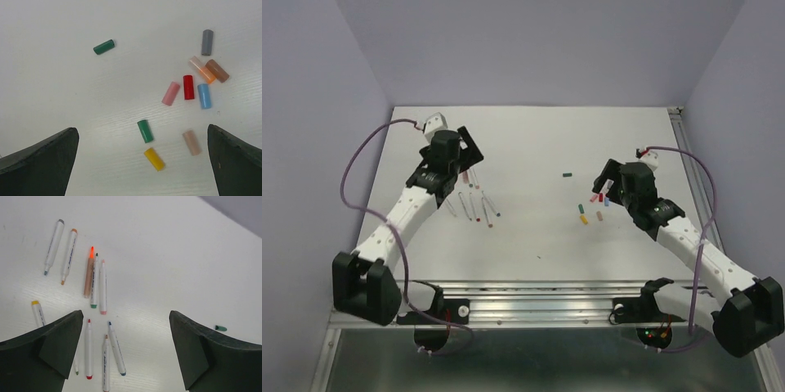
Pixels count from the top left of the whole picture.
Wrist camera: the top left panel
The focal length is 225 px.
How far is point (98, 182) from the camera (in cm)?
32.4
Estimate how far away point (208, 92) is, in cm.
27.5
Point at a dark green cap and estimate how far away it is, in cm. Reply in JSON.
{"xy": [104, 47], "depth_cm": 32.7}
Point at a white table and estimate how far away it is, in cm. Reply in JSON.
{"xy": [51, 10], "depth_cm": 37.5}
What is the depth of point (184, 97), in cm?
28.9
